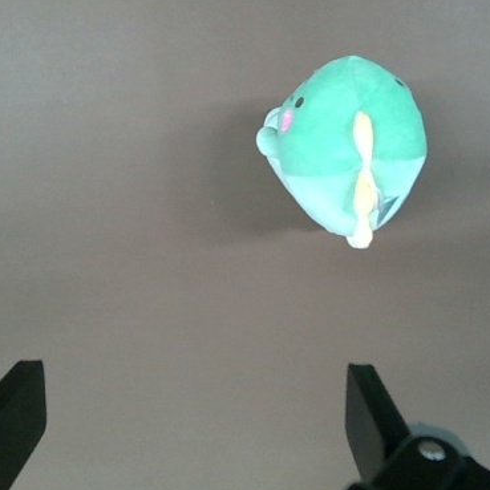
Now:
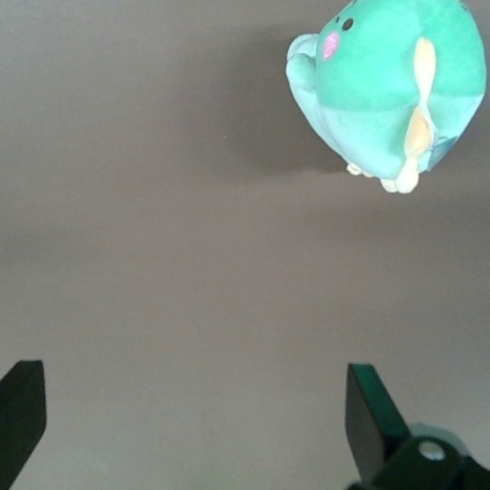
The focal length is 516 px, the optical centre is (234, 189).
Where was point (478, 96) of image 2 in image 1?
[418, 158]
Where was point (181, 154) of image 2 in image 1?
[172, 220]
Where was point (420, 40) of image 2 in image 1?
[358, 114]
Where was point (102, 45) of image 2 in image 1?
[99, 126]
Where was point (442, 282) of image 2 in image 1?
[428, 332]
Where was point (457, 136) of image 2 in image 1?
[403, 194]
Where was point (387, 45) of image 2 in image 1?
[331, 120]
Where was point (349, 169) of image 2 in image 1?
[326, 227]
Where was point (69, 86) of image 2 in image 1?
[70, 163]
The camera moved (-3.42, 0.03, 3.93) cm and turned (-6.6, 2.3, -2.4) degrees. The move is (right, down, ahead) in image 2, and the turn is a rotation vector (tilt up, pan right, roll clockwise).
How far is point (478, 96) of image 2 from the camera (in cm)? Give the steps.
Same point in image 1: (418, 158)
Lens distortion: small
With the camera's turn undone = (418, 158) rotated by (6.6, -2.3, 2.4) degrees = (400, 106)
Shift in x = 400 - 478 = -78 px
Pixels from centre = 400 - 234 = 166 px
Depth = (focal length × move right - pixels from centre × move ahead) / shift = (516 × (-3.42) - 166 × 3.93) / (-78) = (-1764.72 - 652.38) / (-78) = -2417.1 / (-78) = 31.0 cm
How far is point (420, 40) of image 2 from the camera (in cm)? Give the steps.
Same point in image 1: (358, 114)
Lens distortion: small
With the camera's turn undone = (358, 114) rotated by (6.6, -2.3, 2.4) degrees = (343, 58)
Shift in x = 343 - 420 = -77 px
Pixels from centre = 343 - 234 = 109 px
Depth = (focal length × move right - pixels from centre × move ahead) / shift = (516 × (-3.42) - 109 × 3.93) / (-77) = (-1764.72 - 428.37) / (-77) = -2193.09 / (-77) = 28.5 cm
